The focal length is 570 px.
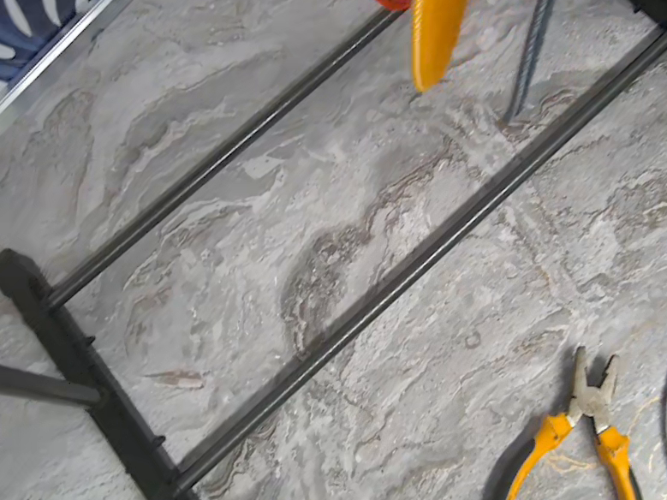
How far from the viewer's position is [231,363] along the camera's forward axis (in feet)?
1.532

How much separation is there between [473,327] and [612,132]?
198mm

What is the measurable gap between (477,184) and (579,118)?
9.5cm

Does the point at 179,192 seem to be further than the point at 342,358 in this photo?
Yes

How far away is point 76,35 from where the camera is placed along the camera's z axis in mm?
604

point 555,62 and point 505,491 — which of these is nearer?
point 505,491

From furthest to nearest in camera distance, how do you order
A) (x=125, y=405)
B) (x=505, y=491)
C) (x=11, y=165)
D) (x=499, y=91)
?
(x=11, y=165) → (x=499, y=91) → (x=125, y=405) → (x=505, y=491)

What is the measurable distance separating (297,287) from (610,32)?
1.137 ft

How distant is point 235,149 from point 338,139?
0.304 ft

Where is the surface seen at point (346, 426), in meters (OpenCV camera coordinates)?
(0.011, 0.130, 0.438)

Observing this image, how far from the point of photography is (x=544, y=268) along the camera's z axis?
45.6cm

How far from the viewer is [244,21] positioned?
0.576 m

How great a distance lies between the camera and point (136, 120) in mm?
557

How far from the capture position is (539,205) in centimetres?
47.4

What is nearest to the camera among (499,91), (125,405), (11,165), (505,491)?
(505,491)

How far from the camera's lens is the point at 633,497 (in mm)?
376

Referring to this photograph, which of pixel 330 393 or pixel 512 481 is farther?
pixel 330 393

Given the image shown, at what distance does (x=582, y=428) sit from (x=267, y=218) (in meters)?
0.300

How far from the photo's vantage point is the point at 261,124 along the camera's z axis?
0.531m

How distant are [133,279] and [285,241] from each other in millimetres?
136

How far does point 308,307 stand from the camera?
0.473 meters

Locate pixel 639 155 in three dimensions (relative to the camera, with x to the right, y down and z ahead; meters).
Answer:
(0.254, -0.071, 0.476)

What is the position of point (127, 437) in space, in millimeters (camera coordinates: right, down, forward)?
(-160, 139, 444)
